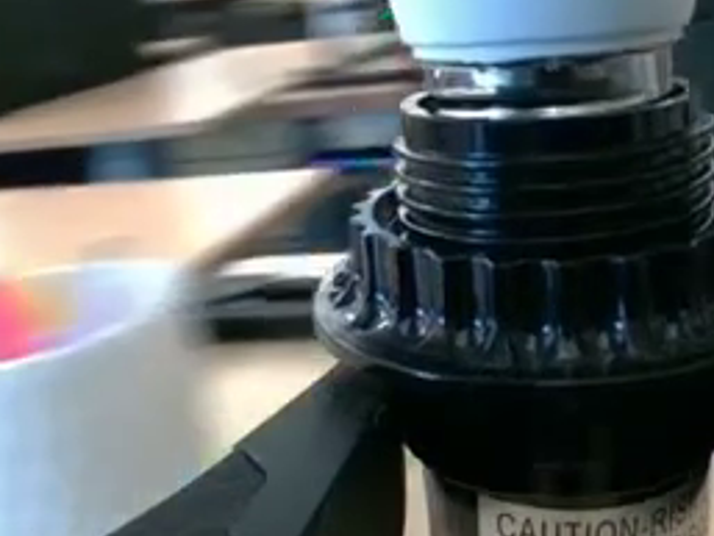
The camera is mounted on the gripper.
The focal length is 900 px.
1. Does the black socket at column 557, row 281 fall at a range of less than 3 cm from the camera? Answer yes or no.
No.
